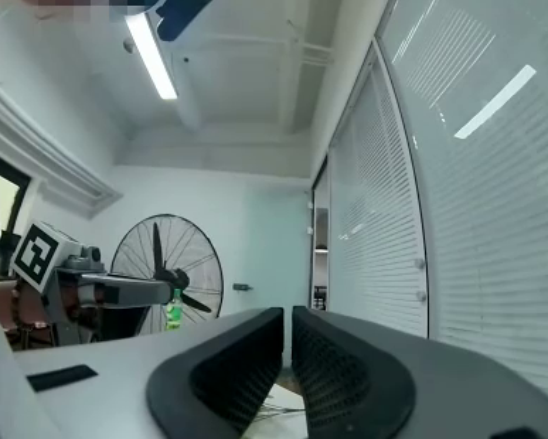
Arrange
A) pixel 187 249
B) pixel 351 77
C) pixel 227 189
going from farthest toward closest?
pixel 227 189 → pixel 351 77 → pixel 187 249

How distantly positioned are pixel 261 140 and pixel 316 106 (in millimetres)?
1018

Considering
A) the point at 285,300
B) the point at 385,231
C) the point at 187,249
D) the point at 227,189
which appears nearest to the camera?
the point at 385,231

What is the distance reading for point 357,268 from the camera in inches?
44.67

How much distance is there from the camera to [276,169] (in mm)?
3083

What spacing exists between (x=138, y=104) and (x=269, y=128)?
2.182m

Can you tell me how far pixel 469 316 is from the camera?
37.5cm

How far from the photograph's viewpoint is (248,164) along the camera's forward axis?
3091mm

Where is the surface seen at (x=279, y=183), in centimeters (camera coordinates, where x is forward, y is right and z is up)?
(295.5, 7.7, 50.6)

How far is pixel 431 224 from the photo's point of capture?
557 millimetres

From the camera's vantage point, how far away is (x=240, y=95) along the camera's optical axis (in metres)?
2.823

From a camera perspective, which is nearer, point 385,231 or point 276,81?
point 385,231

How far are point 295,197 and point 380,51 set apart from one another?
7.003 ft

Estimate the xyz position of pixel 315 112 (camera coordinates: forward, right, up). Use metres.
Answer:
(3.058, 0.636, 1.680)

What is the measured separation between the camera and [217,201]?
2.848 meters

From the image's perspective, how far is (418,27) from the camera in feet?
1.718

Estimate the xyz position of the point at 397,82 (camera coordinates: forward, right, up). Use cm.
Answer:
(74.1, 54.3, 59.9)

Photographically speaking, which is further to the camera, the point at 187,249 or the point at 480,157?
the point at 187,249

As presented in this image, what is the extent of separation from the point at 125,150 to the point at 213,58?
85.75 inches

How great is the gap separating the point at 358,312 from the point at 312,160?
2.349 meters

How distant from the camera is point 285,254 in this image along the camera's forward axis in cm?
265.6

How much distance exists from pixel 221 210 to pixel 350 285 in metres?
2.033
